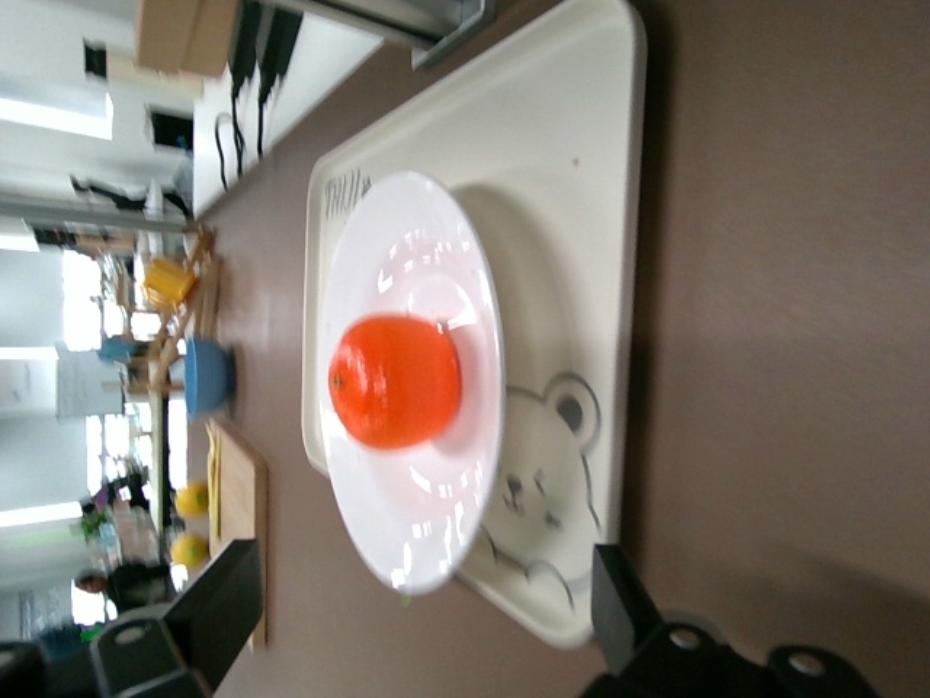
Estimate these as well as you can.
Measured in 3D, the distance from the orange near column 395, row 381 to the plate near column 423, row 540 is 3.7in.
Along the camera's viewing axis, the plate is 12.2in out.
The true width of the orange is 2.8in.
